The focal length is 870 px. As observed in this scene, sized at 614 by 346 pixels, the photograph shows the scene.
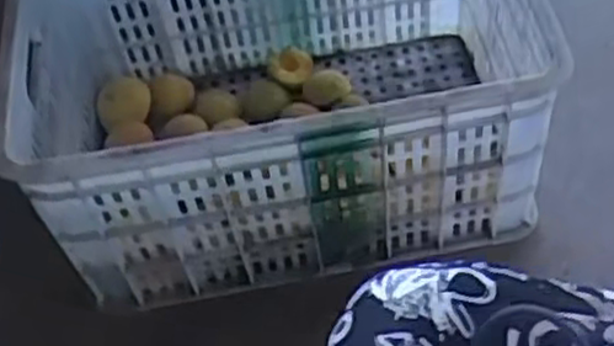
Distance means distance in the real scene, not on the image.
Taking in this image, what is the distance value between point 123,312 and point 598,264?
0.538 m

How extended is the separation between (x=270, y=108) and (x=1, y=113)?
43.1 centimetres

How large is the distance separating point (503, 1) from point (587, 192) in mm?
252

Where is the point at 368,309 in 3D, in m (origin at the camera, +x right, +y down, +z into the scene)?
(0.033, 0.074, 0.471)

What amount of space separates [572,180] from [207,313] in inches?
17.90

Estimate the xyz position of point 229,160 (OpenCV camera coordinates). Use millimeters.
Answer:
(-71, -12, 819)

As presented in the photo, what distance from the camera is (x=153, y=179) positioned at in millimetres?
833

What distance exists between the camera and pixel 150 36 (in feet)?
3.951

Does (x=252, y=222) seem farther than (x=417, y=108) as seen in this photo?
Yes

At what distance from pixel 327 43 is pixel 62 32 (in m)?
0.352

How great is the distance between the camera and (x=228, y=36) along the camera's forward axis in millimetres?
1204

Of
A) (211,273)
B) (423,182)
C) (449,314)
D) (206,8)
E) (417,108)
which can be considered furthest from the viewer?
(206,8)

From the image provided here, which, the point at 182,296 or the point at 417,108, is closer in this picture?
the point at 417,108

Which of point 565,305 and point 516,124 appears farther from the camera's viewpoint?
point 516,124

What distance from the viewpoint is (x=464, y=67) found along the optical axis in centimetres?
114.9

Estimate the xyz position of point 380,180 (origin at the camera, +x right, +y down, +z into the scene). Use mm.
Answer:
(76, 7, 885)

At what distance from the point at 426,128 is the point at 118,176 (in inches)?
11.29

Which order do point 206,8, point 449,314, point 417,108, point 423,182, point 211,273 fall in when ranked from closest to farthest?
point 449,314 < point 417,108 < point 423,182 < point 211,273 < point 206,8

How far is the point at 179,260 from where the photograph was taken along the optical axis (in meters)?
0.960

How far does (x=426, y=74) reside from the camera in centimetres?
115.6

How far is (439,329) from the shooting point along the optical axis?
439 millimetres

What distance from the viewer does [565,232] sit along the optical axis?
996 mm

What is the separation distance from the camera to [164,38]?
120.2cm
